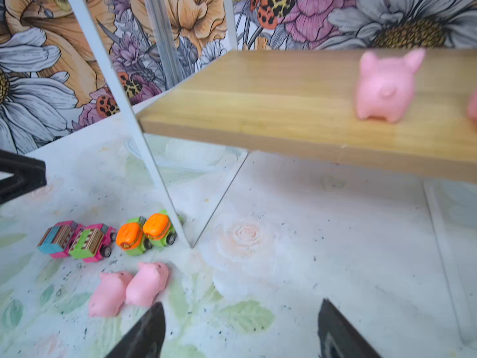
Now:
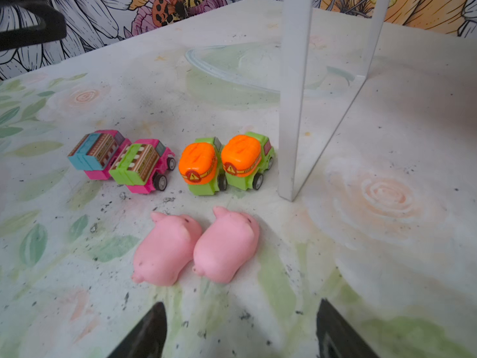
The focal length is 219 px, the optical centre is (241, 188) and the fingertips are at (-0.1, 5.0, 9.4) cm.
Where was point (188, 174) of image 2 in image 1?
[122, 244]
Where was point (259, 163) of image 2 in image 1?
[169, 228]
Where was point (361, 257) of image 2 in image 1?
[227, 274]
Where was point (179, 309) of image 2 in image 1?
[119, 329]
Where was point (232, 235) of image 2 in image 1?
[148, 278]
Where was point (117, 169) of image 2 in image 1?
[74, 249]
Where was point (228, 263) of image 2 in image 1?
[147, 294]
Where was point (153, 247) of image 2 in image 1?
[101, 295]
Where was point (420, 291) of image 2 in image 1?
[252, 286]
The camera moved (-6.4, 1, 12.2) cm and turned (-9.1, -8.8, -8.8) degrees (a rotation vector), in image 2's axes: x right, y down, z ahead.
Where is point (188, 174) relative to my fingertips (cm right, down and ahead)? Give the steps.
Same point in image 1: (122, 244)
Lens distortion: small
Without the rotation = (122, 244) rotated by (9.1, 8.8, 8.8) degrees = (160, 191)
Shift in x = 160 - 188 = -28 px
Pixels from centre = 160 - 241 = -81 px
Depth = (focal length * move right - pixels from centre * move ahead) / shift = (219 * (-6.4) - (-81) * 12.2) / (-28) = (-1401.6 - (-988.2)) / (-28) = -413.4 / (-28) = 14.8 cm
Right of the camera = (x - centre x) * depth / focal length = (188 - 241) * 14.8 / 219 = -3.6 cm
Down from the camera = (y - centre y) * depth / focal length = (174 - 188) * 14.8 / 219 = -0.9 cm
From the fingertips = (right, down, depth) - fingertips = (-3.6, -0.9, 14.8) - (-0.1, 5.0, 9.4) = (-3.5, -5.9, 5.4) cm
Is that point where the fingertips would close? no
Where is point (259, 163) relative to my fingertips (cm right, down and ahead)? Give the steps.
Same point in image 1: (169, 228)
Lens distortion: small
Without the rotation = (169, 228) rotated by (9.1, 8.8, 8.8) degrees = (203, 184)
Shift in x = 203 - 259 = -56 px
Pixels from centre = 203 - 241 = -38 px
Depth = (focal length * move right - pixels from centre * move ahead) / shift = (219 * (-6.4) - (-38) * 12.2) / (-56) = (-1401.6 - (-463.6)) / (-56) = -938 / (-56) = 16.8 cm
Right of the camera: about 1.4 cm
Down from the camera: about -1.7 cm
From the fingertips = (right, down, depth) - fingertips = (1.4, -1.7, 16.8) - (-0.1, 5.0, 9.4) = (1.5, -6.7, 7.4) cm
Is that point where the fingertips would close? no
